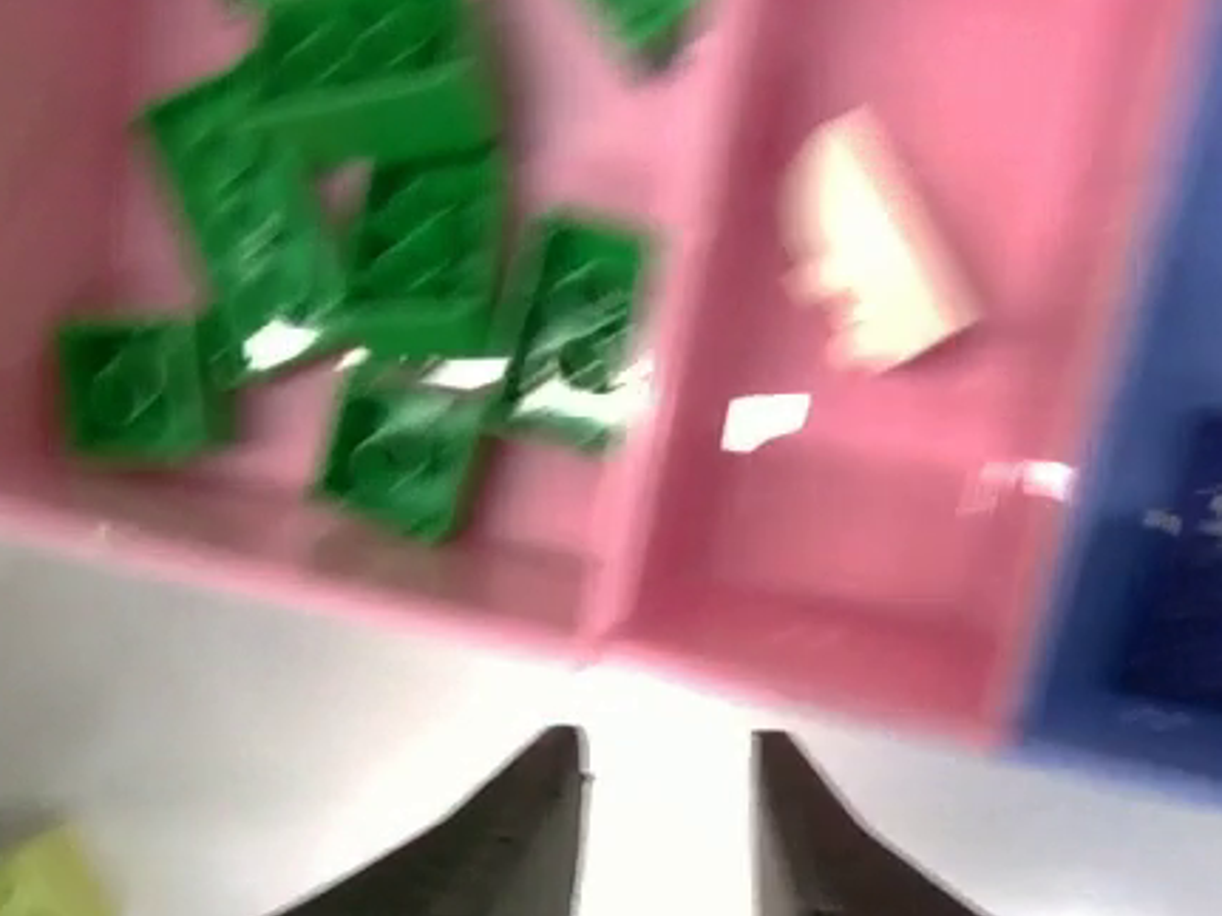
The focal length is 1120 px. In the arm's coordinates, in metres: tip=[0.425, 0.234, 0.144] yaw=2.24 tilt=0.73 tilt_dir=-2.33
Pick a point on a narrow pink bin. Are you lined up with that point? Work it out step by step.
Narrow pink bin: pixel (826, 537)
Spot straight below the gripper: (714, 680)
Gap right in the image ≈ 0.017 m
Gap up in the image ≈ 0.020 m
Image right, in the arm's axes = (cos(yaw), sin(yaw)) = (cos(2.24), sin(2.24)) = (-0.620, 0.784)
Image up, in the arm's axes = (-sin(yaw), cos(yaw)) = (-0.784, -0.620)
Move = gap right × image right + gap up × image up = 0.017 × (-0.620, 0.784) + 0.020 × (-0.784, -0.620) = (-0.026, 0.001) m
Goal = tip + move = (0.425, 0.234) + (-0.026, 0.001) = (0.399, 0.235) m
Length of the move = √((-0.026)² + 0.001²) = 0.026 m
Lined up (within 0.02 m)? 0.026 ≥ 0.02, so no
